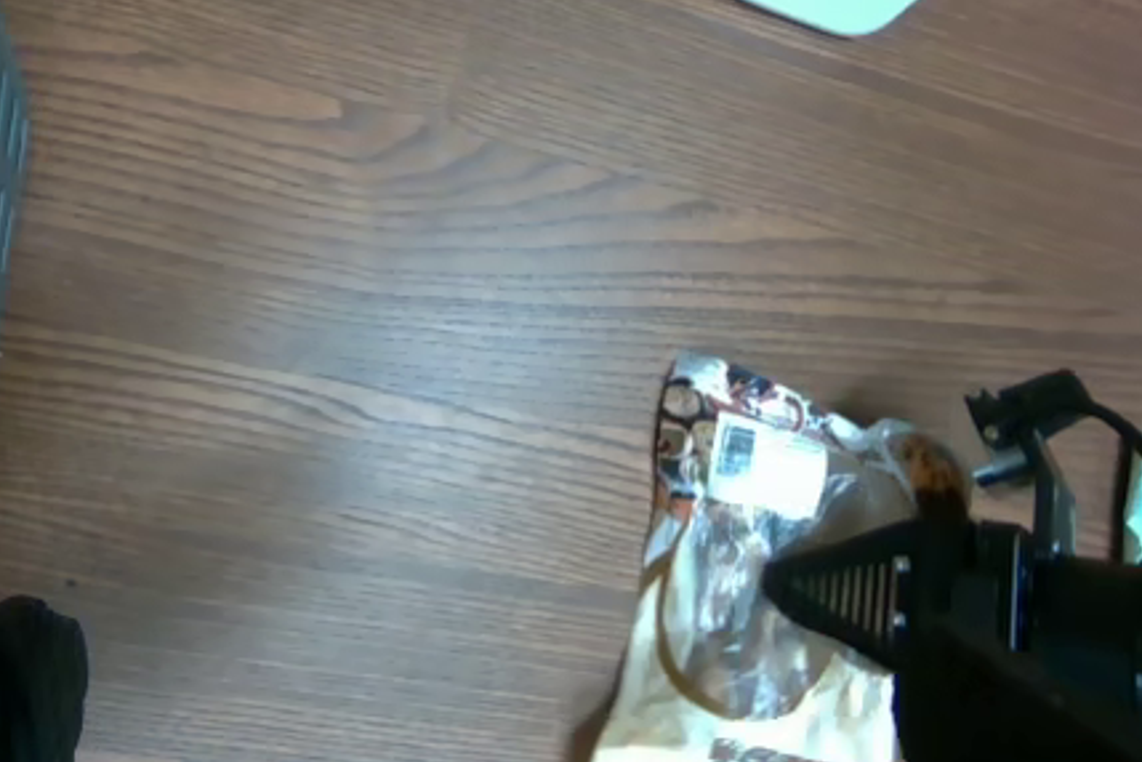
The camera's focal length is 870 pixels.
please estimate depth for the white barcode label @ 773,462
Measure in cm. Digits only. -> 41.6
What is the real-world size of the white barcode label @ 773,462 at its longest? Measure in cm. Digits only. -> 5.5
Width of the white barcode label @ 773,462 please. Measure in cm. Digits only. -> 3.7
